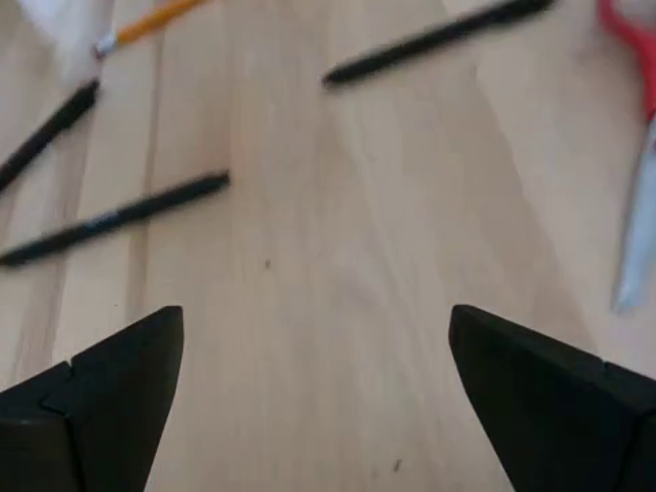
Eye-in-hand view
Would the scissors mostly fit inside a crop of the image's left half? no
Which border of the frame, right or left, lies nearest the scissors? right
